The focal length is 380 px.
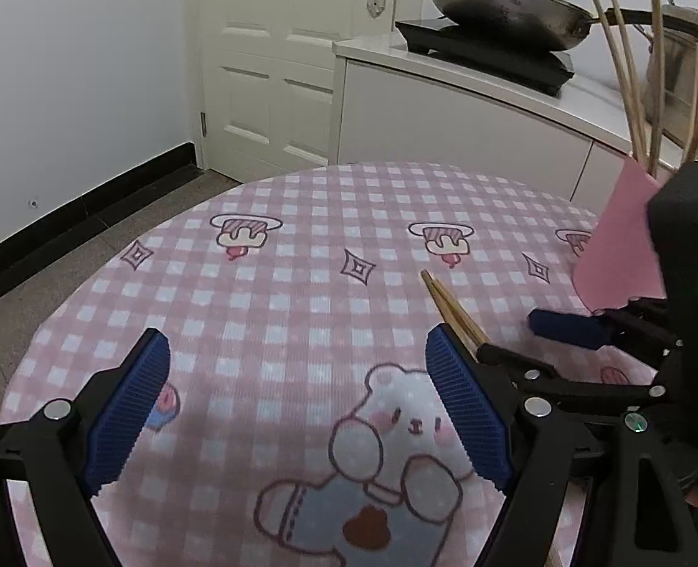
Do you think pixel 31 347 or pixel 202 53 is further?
pixel 202 53

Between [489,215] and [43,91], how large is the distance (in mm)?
1367

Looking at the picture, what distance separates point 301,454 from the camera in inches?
6.50

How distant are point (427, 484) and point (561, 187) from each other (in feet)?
1.46

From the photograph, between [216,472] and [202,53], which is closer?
[216,472]

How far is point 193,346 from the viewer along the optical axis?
197 mm

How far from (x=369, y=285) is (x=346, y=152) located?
0.42 metres

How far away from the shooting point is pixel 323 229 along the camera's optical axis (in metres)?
0.28

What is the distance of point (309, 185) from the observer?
1.058 feet

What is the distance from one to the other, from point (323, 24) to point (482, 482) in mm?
1164

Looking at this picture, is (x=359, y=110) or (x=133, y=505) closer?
(x=133, y=505)

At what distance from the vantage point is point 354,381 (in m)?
0.20

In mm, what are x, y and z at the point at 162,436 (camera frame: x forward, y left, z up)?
(158, 84, -76)

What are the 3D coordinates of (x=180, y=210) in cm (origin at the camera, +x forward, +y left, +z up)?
(139.1, 65.5, 27.6)

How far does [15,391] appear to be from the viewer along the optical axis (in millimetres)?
149

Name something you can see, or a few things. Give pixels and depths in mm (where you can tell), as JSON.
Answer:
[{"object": "white door", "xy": [296, 0], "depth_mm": 933}, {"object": "wok", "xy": [501, 7], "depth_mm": 435}, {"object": "white counter", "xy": [451, 94], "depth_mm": 462}, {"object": "steel pot", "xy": [677, 71]}]

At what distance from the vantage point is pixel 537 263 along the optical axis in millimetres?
281

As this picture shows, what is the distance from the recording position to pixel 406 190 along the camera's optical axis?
33.4 centimetres
